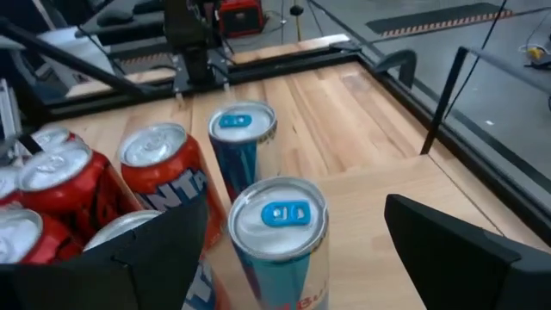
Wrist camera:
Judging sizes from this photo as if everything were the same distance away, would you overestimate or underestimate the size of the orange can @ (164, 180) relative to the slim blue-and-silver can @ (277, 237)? underestimate
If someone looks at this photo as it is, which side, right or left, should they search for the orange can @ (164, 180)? left
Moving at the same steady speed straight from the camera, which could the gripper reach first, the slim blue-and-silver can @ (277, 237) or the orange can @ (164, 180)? the slim blue-and-silver can
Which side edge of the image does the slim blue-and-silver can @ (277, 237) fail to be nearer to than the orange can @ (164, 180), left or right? left
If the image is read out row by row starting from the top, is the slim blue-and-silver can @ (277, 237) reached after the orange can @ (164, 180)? yes
